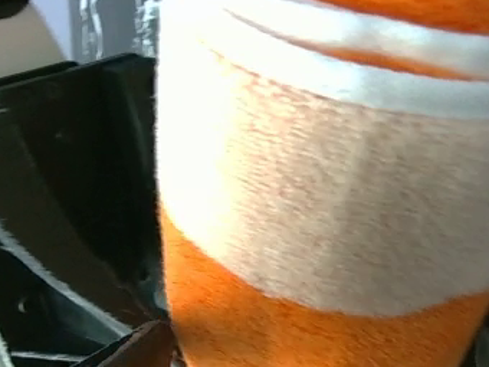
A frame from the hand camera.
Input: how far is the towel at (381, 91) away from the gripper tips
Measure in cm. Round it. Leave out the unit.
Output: 8
